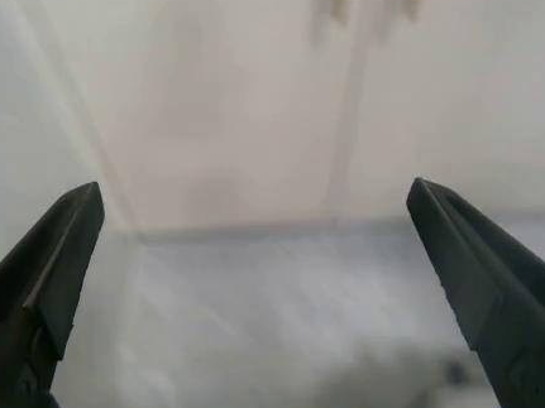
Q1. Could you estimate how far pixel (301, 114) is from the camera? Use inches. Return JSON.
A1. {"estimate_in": 23.2}

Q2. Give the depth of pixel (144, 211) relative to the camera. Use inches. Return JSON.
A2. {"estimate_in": 28.9}

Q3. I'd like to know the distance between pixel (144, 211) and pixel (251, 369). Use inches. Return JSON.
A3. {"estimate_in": 14.3}

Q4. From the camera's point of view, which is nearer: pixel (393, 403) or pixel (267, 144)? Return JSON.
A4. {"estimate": "pixel (267, 144)"}

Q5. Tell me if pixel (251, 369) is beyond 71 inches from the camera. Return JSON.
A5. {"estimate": false}

